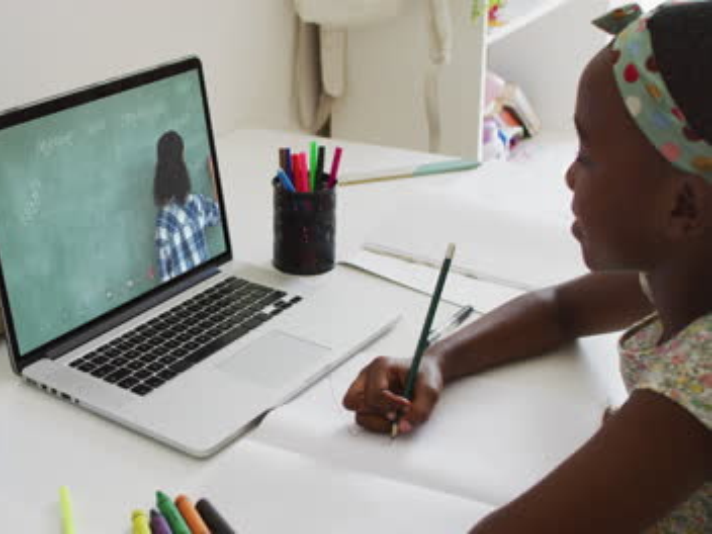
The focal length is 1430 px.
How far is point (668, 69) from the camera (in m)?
1.028
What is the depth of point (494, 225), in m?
1.591
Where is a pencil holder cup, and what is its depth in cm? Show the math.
Position in the image: (304, 229)
Endpoints: (302, 193), (306, 274)
Span in pixels = √((306 − 302)² + (274 − 193)²) = 81 px
Physical span ≈ 8.4 cm
Distance from the camera = focal length × physical span / span in pixels = 1430 × 8.4 / 81 = 148.3 cm
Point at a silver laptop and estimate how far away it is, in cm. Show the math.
Position in the image: (142, 263)
Endpoints: (9, 110), (268, 409)
Span in pixels = √((268 − 9)² + (409 − 110)²) = 396 px
Physical span ≈ 37.9 cm
Distance from the camera = focal length × physical span / span in pixels = 1430 × 37.9 / 396 = 136.9 cm
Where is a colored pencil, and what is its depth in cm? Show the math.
Position in the image: (425, 332)
Endpoints: (393, 435), (452, 243)
Span in pixels = √((452 − 393)² + (435 − 243)²) = 201 px
Physical span ≈ 17.9 cm
Distance from the camera = focal length × physical span / span in pixels = 1430 × 17.9 / 201 = 127.3 cm
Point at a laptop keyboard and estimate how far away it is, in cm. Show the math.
Position in the image: (185, 334)
Endpoints: (92, 375), (296, 296)
Span in pixels = √((296 − 92)² + (375 − 296)²) = 219 px
Physical span ≈ 21.2 cm
Distance from the camera = focal length × physical span / span in pixels = 1430 × 21.2 / 219 = 138.4 cm
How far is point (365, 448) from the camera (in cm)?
122.0
